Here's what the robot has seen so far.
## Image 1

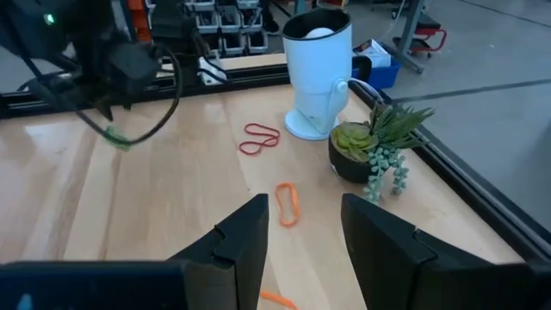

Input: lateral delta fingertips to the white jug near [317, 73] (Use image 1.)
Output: It comes to 5.0 centimeters right.
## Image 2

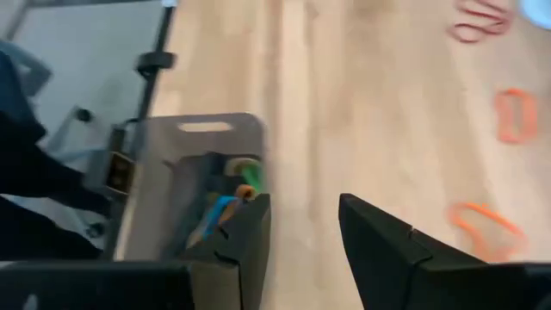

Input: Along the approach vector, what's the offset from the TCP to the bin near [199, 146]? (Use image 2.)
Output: About 22.1 centimeters.
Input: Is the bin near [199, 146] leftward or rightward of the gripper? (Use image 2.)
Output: Confirmed: left.
